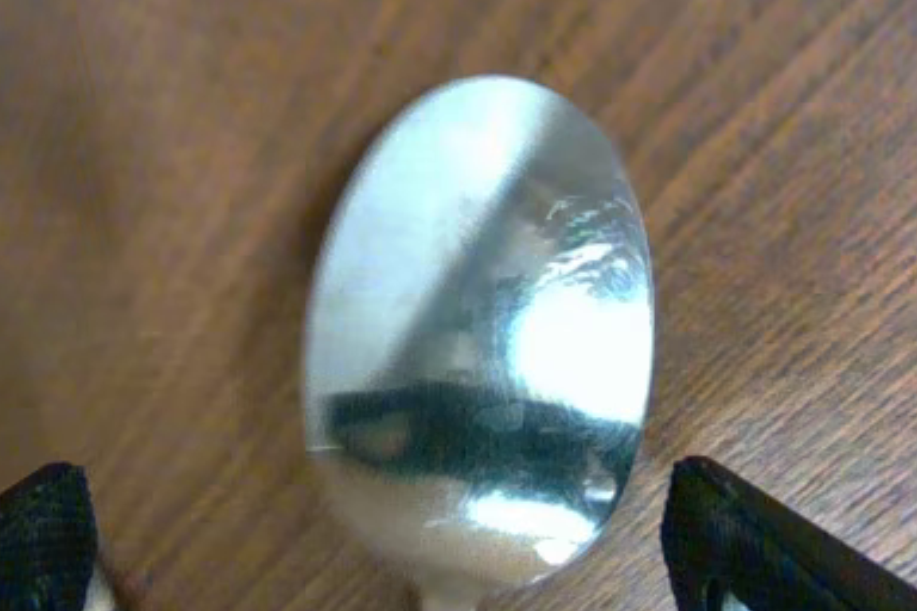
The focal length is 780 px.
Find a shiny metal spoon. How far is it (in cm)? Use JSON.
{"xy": [481, 306], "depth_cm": 9.4}
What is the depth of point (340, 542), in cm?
12.4
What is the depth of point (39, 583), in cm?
8.2
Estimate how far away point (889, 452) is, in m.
0.09
